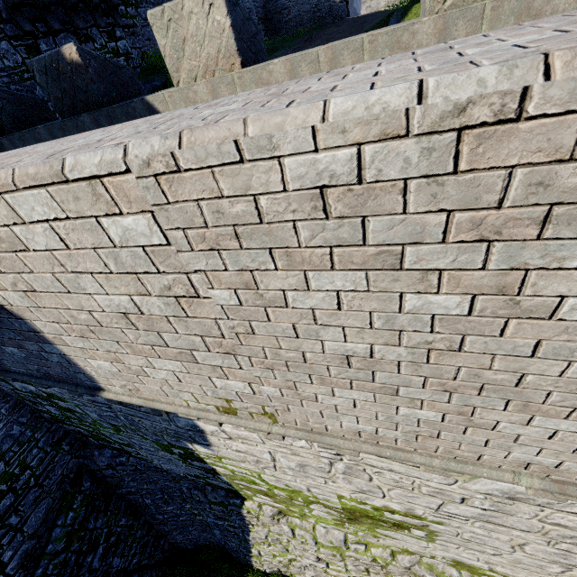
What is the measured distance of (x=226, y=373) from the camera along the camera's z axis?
7.56 feet

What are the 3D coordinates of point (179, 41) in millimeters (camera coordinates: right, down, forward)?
(-1711, -3897, 4543)

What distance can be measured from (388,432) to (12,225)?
290 cm

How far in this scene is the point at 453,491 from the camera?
3.98 m

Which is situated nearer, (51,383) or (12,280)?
(12,280)

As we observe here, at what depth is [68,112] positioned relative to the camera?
233 inches

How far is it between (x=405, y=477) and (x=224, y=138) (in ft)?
15.9

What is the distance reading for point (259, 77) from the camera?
4.34 meters

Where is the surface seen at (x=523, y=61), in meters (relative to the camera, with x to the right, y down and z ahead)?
(0.60, -0.58, 0.73)

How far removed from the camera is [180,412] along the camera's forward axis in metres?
3.11

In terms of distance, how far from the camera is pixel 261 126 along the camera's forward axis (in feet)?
3.25

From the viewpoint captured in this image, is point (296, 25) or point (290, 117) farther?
point (296, 25)

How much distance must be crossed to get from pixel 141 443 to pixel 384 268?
347 inches

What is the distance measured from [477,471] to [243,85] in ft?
18.0

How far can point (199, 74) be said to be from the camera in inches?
188

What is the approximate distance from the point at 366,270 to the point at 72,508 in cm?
1346

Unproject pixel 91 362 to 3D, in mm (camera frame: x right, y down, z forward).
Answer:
(-2055, 776, 3010)

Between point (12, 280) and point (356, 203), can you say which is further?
point (12, 280)

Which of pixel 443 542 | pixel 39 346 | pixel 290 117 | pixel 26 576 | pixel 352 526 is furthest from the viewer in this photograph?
pixel 26 576

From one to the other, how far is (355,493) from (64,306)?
18.4 feet

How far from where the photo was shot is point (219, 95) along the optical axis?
15.3 feet

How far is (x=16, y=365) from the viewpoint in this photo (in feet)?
12.8

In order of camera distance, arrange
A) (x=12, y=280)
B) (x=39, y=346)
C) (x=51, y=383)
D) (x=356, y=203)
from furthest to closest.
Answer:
(x=51, y=383)
(x=39, y=346)
(x=12, y=280)
(x=356, y=203)
